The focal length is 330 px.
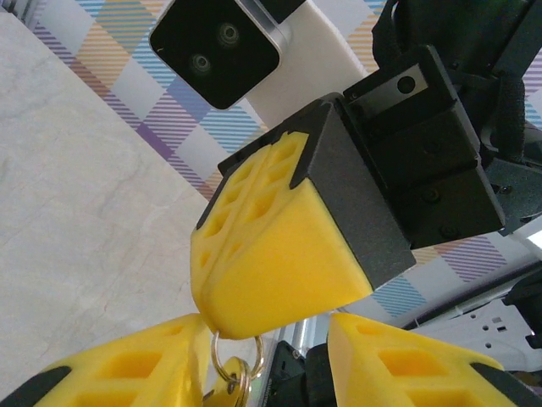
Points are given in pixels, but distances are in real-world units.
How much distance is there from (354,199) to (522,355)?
360mm

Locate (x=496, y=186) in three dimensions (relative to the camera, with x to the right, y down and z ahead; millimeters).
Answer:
(127, -10, 181)

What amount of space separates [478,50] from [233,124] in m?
0.524

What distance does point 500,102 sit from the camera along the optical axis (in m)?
0.170

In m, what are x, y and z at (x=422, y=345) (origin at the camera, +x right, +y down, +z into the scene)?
(0.033, 0.030, 0.070)

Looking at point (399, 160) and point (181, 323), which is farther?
point (399, 160)

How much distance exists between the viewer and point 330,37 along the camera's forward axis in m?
0.123

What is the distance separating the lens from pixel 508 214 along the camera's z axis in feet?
0.611

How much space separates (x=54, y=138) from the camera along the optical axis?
0.484m

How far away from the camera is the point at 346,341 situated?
74mm

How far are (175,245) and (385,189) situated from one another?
458 mm

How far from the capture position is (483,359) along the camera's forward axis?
65 mm

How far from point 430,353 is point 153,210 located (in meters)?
0.519

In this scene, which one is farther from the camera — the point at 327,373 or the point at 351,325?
the point at 327,373

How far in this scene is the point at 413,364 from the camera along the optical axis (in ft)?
0.230

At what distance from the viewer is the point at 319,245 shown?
77mm

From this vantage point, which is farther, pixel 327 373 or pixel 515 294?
pixel 327 373
